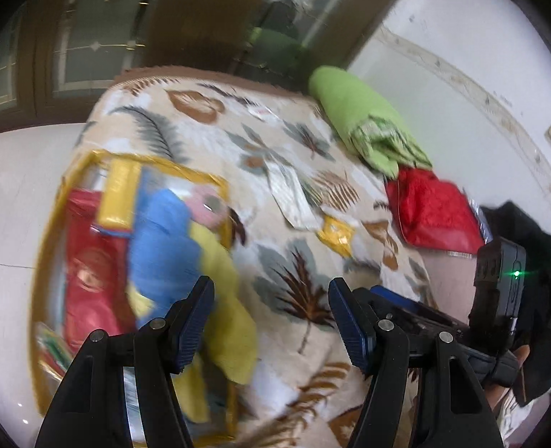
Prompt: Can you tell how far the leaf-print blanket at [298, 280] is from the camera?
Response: around 29.3 cm

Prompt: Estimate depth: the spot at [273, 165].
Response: around 34.3 cm

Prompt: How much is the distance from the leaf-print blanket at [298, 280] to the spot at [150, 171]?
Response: around 23.1 cm

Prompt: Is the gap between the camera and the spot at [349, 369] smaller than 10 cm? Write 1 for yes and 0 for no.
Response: 0

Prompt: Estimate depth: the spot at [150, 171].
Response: around 20.8 cm

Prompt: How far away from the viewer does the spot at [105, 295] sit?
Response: around 13.1 cm

